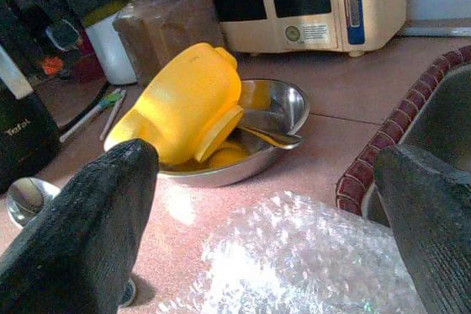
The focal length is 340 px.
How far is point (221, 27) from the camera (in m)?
0.472
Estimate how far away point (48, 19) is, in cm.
18.9
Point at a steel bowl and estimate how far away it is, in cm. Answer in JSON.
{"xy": [275, 105], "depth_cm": 32.3}
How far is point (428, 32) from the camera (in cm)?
40.5
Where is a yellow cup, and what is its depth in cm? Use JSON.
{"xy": [187, 110], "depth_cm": 24.7}
